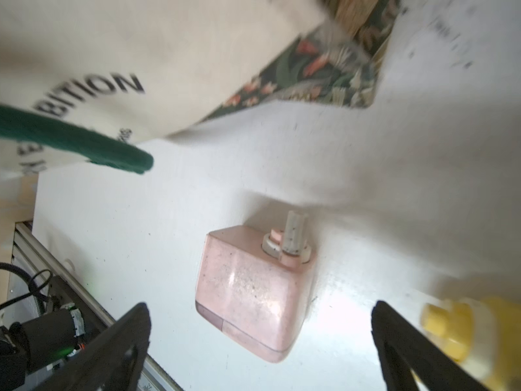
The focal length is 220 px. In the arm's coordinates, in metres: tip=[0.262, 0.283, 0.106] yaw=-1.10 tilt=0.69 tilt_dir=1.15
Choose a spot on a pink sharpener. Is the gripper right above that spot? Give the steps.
Pink sharpener: at (254, 282)
Where the gripper would land: (284, 288)
Offset right in the picture ≈ -0.019 m
Offset up in the picture ≈ 0.001 m
Picture right, in the arm's axes = (cos(yaw), sin(yaw)) = (cos(-1.10), sin(-1.10)) = (0.454, -0.891)
Picture up, in the arm's axes = (-sin(yaw), cos(yaw)) = (0.891, 0.454)
Move = offset right · picture right + offset up · picture up = -0.019 · (0.454, -0.891) + 0.001 · (0.891, 0.454) = (-0.008, 0.017) m
New position = tip + move = (0.262, 0.283) + (-0.008, 0.017) = (0.254, 0.300) m
Distance to move = √((-0.008)² + 0.017²) = 0.019 m
Lined up (within 0.02 m)? 0.019 < 0.02, so yes
